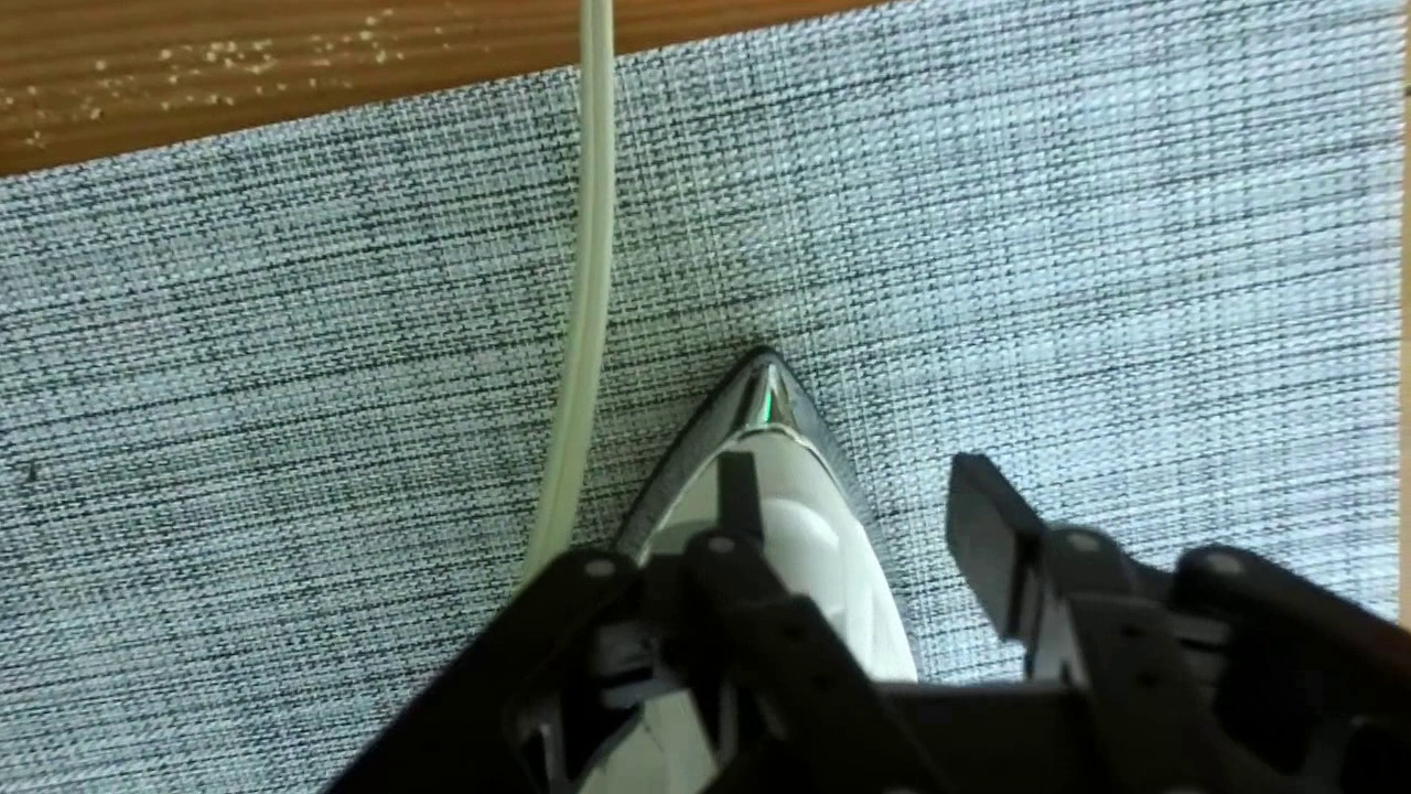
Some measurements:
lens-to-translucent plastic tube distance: 22 cm.
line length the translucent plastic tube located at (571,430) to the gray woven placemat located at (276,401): 8 cm.
